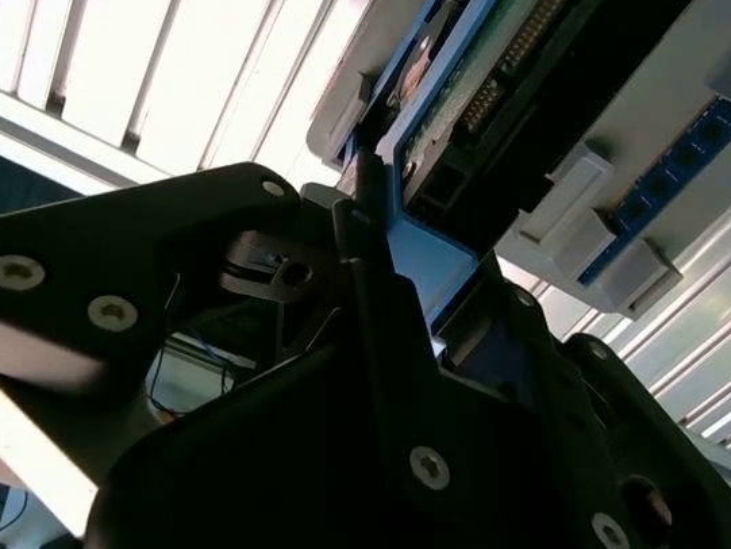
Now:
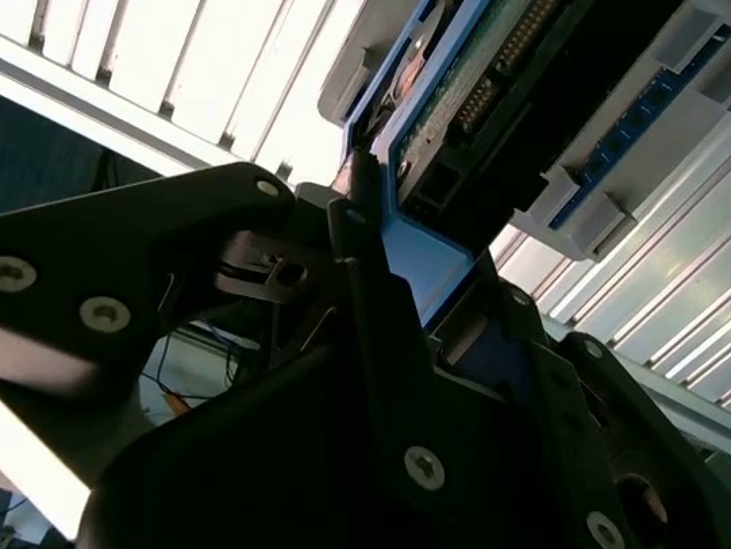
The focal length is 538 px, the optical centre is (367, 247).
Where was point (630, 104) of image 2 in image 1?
[676, 139]
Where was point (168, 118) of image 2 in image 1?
[132, 152]
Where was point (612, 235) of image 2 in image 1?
[651, 291]
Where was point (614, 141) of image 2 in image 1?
[657, 182]
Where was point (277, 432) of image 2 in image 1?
on the gripper
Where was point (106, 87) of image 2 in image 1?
[58, 116]
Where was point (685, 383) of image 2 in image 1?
[724, 442]
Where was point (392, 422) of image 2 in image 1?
on the gripper
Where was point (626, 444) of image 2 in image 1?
on the gripper
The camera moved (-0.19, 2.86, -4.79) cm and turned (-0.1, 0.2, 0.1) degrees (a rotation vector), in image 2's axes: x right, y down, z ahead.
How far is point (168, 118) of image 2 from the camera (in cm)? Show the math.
Match in image 1: (132, 152)
Lens distortion: small
Without the rotation = (132, 152) rotated by (0.1, -0.2, -0.1) degrees = (130, 151)
Disparity in x = 130 - 168 = -38 px
Pixels from centre = 130 - 367 = -237 px
Depth = (focal length * move right - pixels from centre * move ahead) / disparity = (538 * (-0.19) - (-237) * (-4.79)) / (-38) = (-102.22 - 1135.23) / (-38) = -1237.45 / (-38) = 32.6 cm
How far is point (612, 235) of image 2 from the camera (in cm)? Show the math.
Match in image 1: (651, 291)
Lens distortion: small
Without the rotation = (651, 291) rotated by (0.1, -0.2, -0.1) degrees = (649, 289)
Disparity in y = 289 - 235 = 54 px
Pixels from centre = 289 - 247 = 42 px
Depth = (focal length * move down - pixels from centre * move ahead) / disparity = (538 * 2.86 - 42 * (-4.79)) / 54 = (1538.68 - (-201.18)) / 54 = 1739.86 / 54 = 32.2 cm
